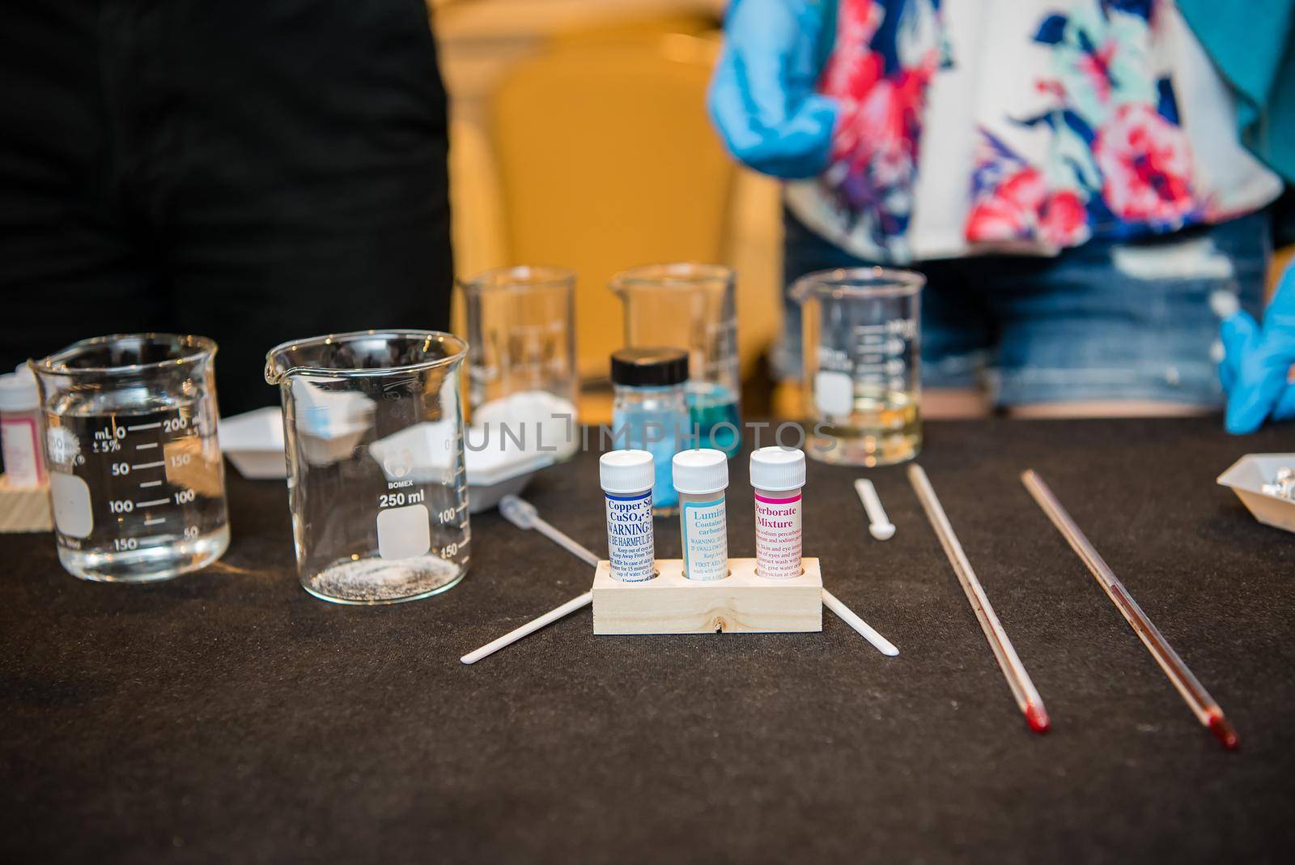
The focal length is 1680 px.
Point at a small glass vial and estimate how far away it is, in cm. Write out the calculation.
Position in the image: (651, 412)
Endpoints: (644, 348), (664, 516)
Size in the image = sqrt((664 - 644)^2 + (516 - 348)^2) = 169 px
Actual size ≈ 6.9 cm
Distance = focal length * actual size / size in the image = 1680 * 6.9 / 169 = 68.6 cm
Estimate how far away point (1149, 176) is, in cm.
79.7
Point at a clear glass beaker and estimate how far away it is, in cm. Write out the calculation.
Position in the image: (375, 462)
Endpoints: (364, 333), (388, 602)
Size in the image = sqrt((388 - 364)^2 + (602 - 333)^2) = 270 px
Actual size ≈ 9.8 cm
Distance = focal length * actual size / size in the image = 1680 * 9.8 / 270 = 61.0 cm
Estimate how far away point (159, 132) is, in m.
0.80
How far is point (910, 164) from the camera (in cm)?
84.1
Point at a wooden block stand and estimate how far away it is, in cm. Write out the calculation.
Position in the image: (710, 600)
Endpoints: (593, 602), (821, 600)
Size in the image = sqrt((821 - 593)^2 + (602 - 600)^2) = 228 px
Actual size ≈ 7.7 cm
Distance = focal length * actual size / size in the image = 1680 * 7.7 / 228 = 56.7 cm
